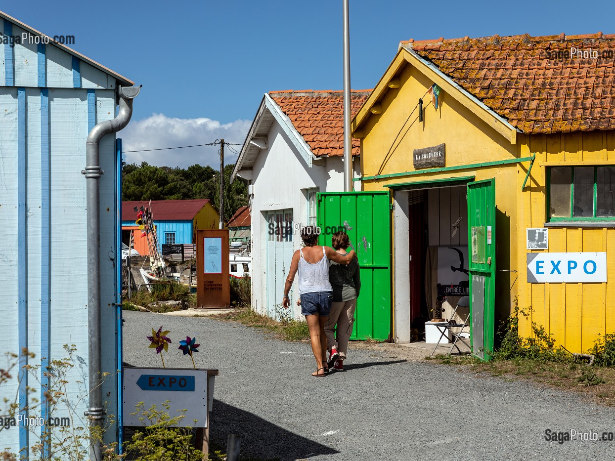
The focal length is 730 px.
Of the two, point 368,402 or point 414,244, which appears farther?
point 414,244

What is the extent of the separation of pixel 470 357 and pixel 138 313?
10.8 m

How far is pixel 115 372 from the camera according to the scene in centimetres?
518

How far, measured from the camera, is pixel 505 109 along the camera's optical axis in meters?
9.78

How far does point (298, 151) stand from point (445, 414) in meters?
8.42

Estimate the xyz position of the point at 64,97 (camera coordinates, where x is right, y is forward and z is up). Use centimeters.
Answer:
(-168, 507, 92)

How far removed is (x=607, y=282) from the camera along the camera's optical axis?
9.38 meters

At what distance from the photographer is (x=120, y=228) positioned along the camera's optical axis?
5.11 m

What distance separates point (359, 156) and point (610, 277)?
5090 millimetres

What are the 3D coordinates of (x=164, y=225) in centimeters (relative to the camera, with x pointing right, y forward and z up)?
(-1031, 5309, 39)

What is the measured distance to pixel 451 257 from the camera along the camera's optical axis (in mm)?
13103

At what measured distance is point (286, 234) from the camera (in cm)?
1558

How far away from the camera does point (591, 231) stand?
30.9ft

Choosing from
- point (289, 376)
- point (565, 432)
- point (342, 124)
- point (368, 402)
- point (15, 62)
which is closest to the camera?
point (15, 62)

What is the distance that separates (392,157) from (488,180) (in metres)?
2.77

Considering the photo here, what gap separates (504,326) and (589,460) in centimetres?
447

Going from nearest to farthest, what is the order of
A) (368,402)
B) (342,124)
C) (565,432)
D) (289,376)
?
1. (565,432)
2. (368,402)
3. (289,376)
4. (342,124)

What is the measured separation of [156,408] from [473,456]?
8.09 ft

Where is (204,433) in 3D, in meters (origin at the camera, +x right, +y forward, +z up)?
(-0.77, 5.49, -1.52)

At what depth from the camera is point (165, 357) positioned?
11.2 m

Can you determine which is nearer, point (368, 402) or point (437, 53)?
point (368, 402)

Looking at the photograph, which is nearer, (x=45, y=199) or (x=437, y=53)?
(x=45, y=199)

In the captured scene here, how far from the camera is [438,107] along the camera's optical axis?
1108 centimetres
